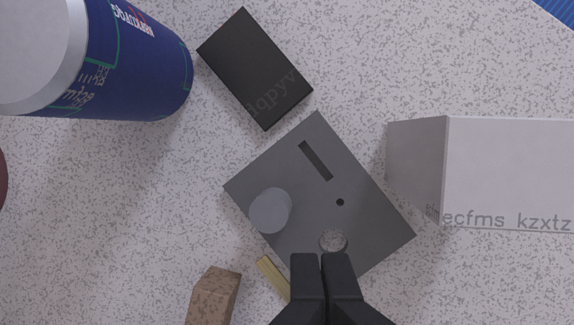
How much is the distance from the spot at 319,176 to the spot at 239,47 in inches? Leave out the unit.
4

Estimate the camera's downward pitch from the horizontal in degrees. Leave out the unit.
83

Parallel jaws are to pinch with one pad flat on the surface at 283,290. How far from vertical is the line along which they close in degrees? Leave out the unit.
0

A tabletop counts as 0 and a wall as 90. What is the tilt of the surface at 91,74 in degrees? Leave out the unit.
90

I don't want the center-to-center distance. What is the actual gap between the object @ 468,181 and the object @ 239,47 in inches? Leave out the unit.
2

